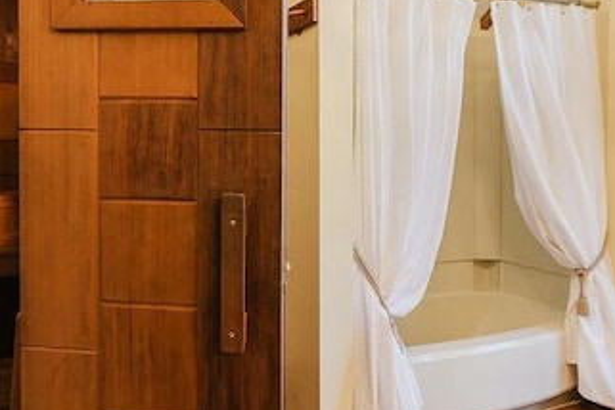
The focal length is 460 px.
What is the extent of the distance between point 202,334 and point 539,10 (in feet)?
7.73

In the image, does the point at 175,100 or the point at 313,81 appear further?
the point at 313,81

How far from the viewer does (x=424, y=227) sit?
2.15 m

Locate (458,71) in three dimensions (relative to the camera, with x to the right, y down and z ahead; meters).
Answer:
(0.66, -0.62, 2.18)

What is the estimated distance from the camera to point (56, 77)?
86 cm

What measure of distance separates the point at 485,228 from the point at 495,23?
1343 millimetres

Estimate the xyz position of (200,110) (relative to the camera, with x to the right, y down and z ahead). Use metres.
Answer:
(-0.22, -0.19, 0.90)

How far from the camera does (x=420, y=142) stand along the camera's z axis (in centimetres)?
211

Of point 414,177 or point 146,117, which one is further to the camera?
point 414,177

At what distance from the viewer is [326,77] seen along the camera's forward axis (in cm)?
178

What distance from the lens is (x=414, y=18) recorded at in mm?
2032

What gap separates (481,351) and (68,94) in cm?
209

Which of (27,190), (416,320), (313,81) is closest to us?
(27,190)

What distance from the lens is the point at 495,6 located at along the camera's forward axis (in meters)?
2.37

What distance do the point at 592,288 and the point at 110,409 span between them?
2.44m

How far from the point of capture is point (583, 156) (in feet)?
8.46

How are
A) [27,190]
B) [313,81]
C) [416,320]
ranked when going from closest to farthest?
[27,190] → [313,81] → [416,320]

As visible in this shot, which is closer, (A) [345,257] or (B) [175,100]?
(B) [175,100]

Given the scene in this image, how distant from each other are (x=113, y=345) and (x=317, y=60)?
126 cm

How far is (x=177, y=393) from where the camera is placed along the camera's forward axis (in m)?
0.97

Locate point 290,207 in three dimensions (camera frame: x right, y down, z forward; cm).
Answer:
(-10, 0, 206)

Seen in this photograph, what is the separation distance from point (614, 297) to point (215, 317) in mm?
2365

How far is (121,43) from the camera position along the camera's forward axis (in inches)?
33.8
